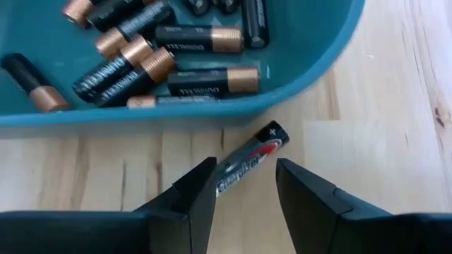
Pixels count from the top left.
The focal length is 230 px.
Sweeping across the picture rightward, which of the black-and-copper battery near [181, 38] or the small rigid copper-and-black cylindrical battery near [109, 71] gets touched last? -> the black-and-copper battery
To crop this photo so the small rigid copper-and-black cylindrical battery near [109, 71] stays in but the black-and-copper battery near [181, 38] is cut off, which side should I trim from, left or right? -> right
